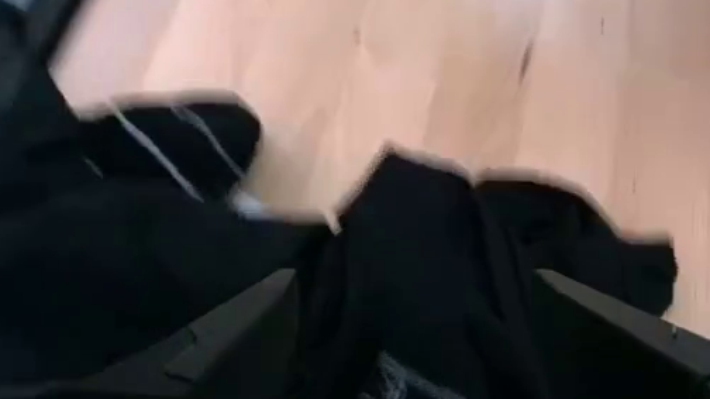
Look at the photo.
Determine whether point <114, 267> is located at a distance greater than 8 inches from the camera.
No
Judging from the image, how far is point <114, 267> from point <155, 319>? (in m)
approx 0.020 meters
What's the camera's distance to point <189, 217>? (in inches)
It's roughly 6.0 inches from the lens.
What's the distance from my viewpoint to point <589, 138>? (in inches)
Approximately 8.8 inches.
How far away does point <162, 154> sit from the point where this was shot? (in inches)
It's 7.1 inches away.
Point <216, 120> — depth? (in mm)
190 millimeters.
